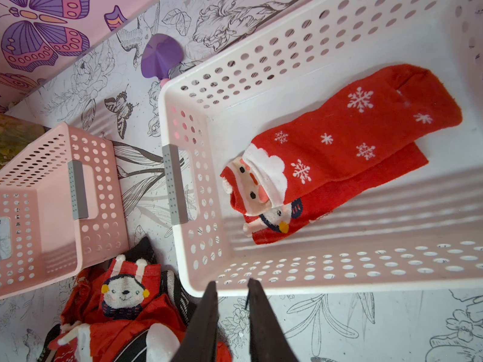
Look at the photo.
Based on this wrist cam shot, is the white basket at pixel <435, 230> left of where the TCP is now?
1: No 2: Yes
=> 1
Distance the end effector must still advance to draw even with the Santa sock at pixel <395, 106>?
1: 12 cm 2: 26 cm
=> 1
What's the left-right separation from the fingertips to the Santa sock at pixel <395, 106>?
1: left 14 cm 2: right 14 cm
=> 2
Depth of the white basket at pixel <435, 230> from the viewer?
1: 18 cm 2: 30 cm
=> 1
wrist camera vertical offset from the gripper's centerline to the Santa sock at pixel <395, 106>
1: down 6 cm 2: up 6 cm
=> 2
